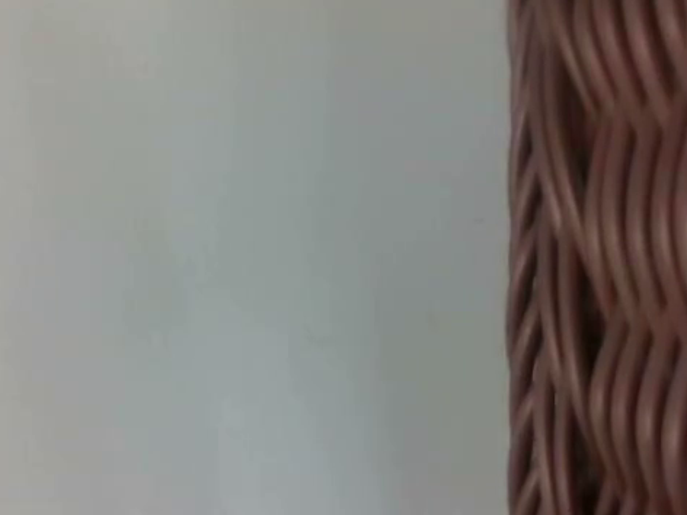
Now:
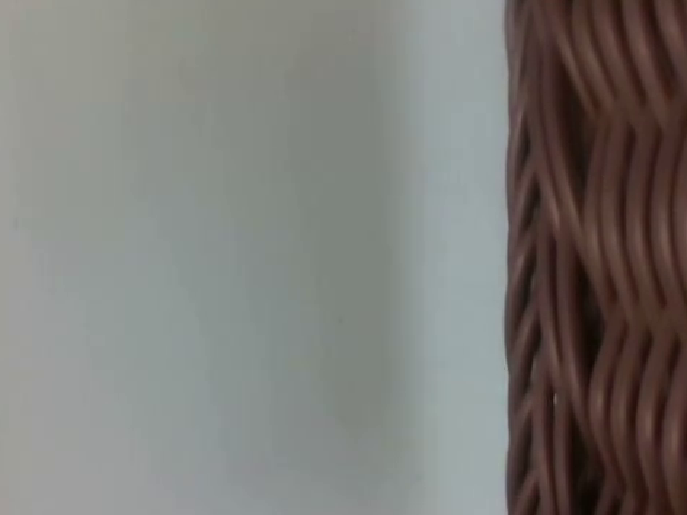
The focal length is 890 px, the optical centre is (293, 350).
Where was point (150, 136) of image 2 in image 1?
[272, 403]
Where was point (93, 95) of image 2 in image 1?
[216, 372]
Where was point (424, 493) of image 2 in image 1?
out of view
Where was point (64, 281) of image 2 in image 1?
out of view
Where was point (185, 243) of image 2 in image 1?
[309, 506]
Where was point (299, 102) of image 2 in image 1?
[417, 347]
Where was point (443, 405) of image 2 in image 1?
out of view
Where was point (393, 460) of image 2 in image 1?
out of view
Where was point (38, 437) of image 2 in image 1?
out of view
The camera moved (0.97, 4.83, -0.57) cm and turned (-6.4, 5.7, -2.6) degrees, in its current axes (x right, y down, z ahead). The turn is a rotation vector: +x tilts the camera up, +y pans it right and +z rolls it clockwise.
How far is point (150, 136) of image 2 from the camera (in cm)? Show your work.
Match in image 1: (272, 403)
Lens distortion: small
Without the rotation = (272, 403) rotated by (6.4, -5.7, 2.6) degrees = (183, 300)
Parallax in y = 300 − 136 = 164 px
Pixels from centre = 300 − 350 = -50 px
Depth = (focal length × move down − pixels from centre × move ahead) ÷ parallax = (890 × 4.83 − (-50) × (-0.57)) ÷ 164 = (4298.7 − 28.5) ÷ 164 = 4270.2 ÷ 164 = 26.0 cm
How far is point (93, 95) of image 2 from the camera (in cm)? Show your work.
Match in image 1: (216, 372)
Lens distortion: small
Without the rotation = (216, 372) rotated by (6.4, -5.7, 2.6) degrees = (127, 266)
Parallax in y = 266 − 95 = 171 px
Pixels from centre = 266 − 350 = -84 px
Depth = (focal length × move down − pixels from centre × move ahead) ÷ parallax = (890 × 4.83 − (-84) × (-0.57)) ÷ 171 = (4298.7 − 47.88) ÷ 171 = 4250.82 ÷ 171 = 24.9 cm
